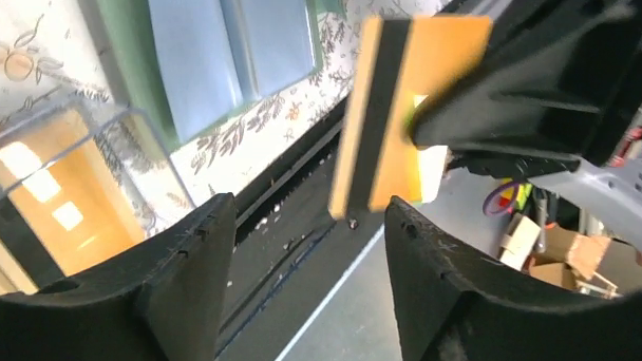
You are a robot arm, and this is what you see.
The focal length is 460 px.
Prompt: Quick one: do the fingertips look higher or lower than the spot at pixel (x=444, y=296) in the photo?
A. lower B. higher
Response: B. higher

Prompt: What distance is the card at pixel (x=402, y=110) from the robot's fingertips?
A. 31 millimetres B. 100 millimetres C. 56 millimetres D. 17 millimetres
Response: C. 56 millimetres

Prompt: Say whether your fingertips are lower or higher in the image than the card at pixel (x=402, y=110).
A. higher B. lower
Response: B. lower

